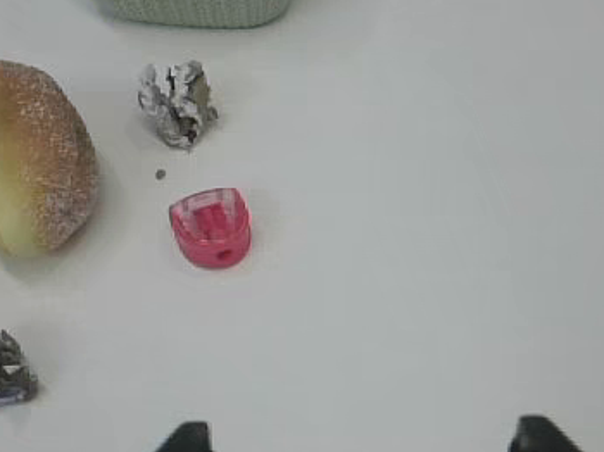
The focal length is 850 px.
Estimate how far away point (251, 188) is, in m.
0.443
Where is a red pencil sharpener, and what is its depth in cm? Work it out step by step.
Position in the image: (211, 221)
Opposite edges: (178, 241), (249, 217)
Size in pixels = √((249 - 178)² + (241 - 217)²) = 75 px
Real size ≈ 3.5 cm
Depth = focal length × real size / size in pixels = 850 × 3.5 / 75 = 39.7 cm
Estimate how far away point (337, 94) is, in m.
0.490
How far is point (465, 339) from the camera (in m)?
0.391
